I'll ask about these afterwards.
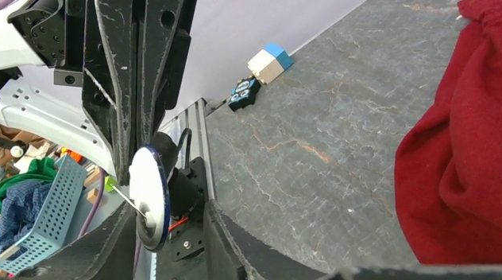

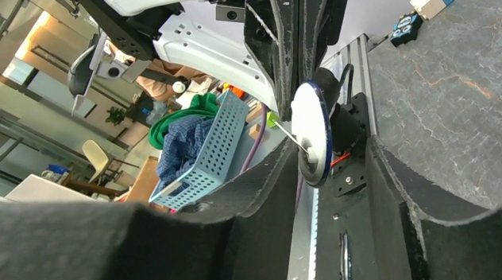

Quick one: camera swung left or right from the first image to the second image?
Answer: left
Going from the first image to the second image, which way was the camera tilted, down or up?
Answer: down
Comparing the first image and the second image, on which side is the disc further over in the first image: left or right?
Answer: left
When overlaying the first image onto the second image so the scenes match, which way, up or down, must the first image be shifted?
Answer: up
